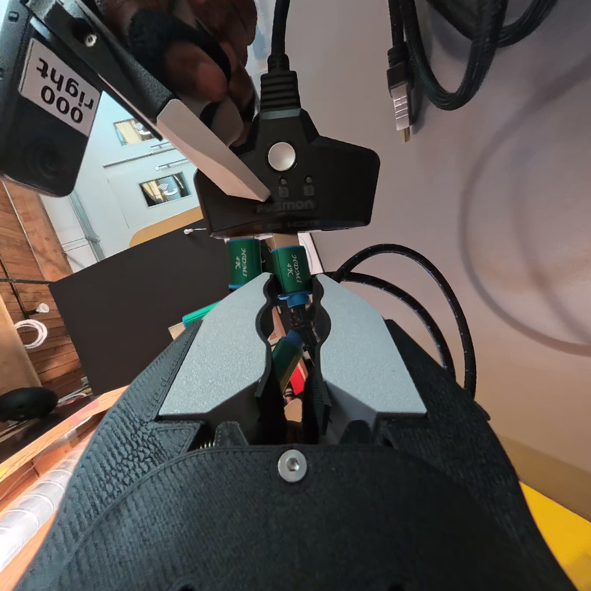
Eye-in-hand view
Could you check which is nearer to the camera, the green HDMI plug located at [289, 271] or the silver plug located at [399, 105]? The green HDMI plug is the nearer one.
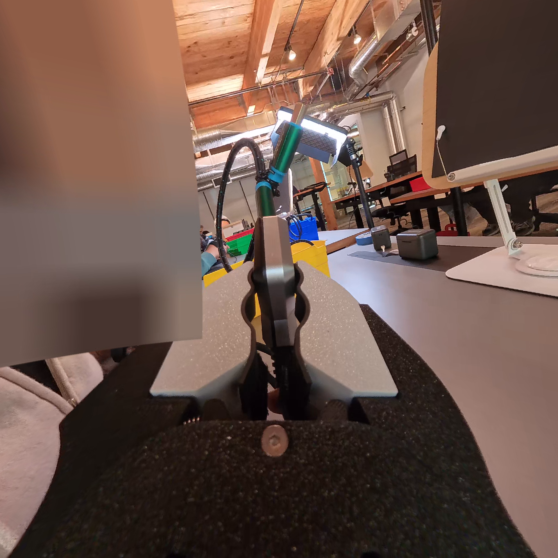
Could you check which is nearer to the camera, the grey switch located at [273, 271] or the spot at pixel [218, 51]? The grey switch located at [273, 271] is the nearer one.
